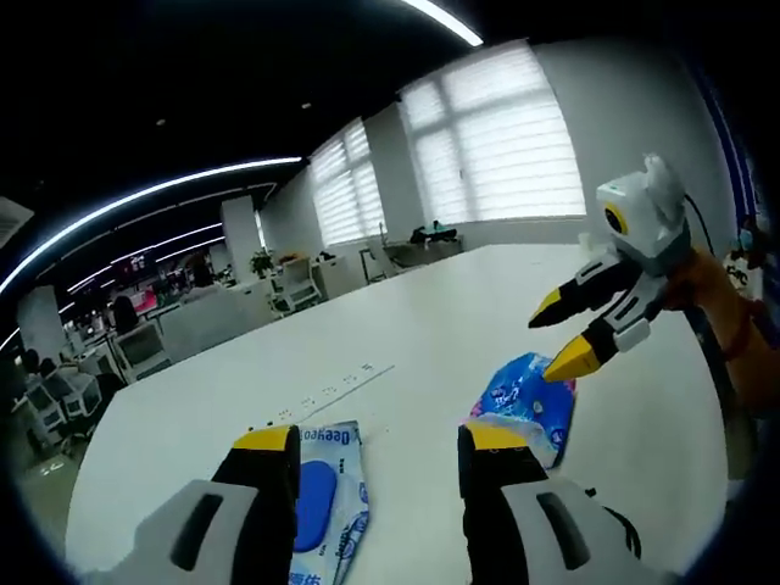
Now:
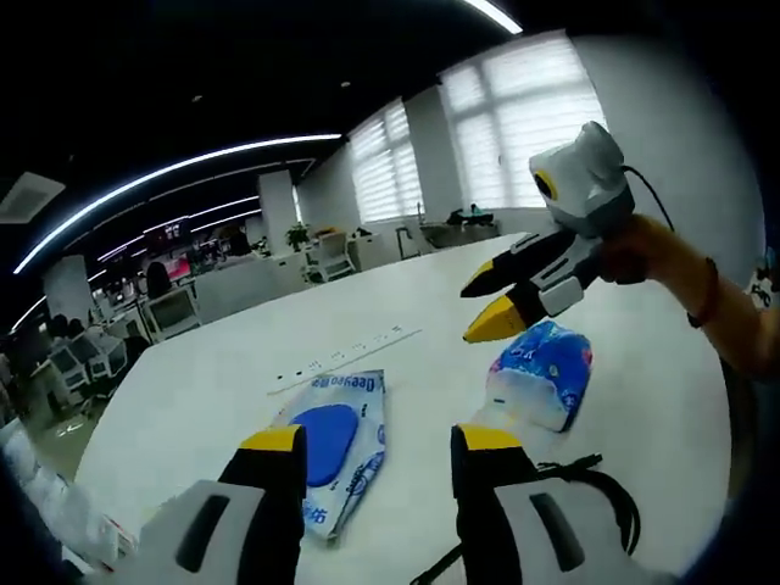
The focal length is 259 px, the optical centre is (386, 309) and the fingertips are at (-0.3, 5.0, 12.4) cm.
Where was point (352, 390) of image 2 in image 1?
[327, 444]
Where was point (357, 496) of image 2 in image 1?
[348, 560]
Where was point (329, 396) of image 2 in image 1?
[304, 451]
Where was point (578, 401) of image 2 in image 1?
[565, 435]
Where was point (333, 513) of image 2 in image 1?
[327, 579]
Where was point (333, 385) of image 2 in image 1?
[306, 440]
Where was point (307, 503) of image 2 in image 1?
[299, 569]
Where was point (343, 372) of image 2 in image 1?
[315, 423]
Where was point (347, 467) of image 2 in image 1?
[333, 529]
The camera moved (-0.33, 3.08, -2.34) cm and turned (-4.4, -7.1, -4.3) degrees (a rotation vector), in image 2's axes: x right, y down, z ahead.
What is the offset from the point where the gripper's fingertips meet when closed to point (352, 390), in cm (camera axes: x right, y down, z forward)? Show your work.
Match in image 1: (327, 444)
Lens distortion: too large to triangulate
Depth by eye ≈ 30.4 cm
Right of the camera ≈ -4.1 cm
Down from the camera ≈ 9.9 cm
Offset = (right, down, depth) - fingertips = (-4.1, 9.9, 30.4) - (-0.3, 5.0, 12.4) = (-3.8, 4.9, 18.0) cm
Is that point where the fingertips would close? no
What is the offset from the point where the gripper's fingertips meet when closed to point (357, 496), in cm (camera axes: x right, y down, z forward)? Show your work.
Match in image 1: (348, 560)
Lens distortion: too large to triangulate
Depth by eye ≈ 17.3 cm
Right of the camera ≈ -2.4 cm
Down from the camera ≈ 15.5 cm
Offset = (right, down, depth) - fingertips = (-2.4, 15.5, 17.3) - (-0.3, 5.0, 12.4) = (-2.1, 10.5, 4.9) cm
Is that point where the fingertips would close? no
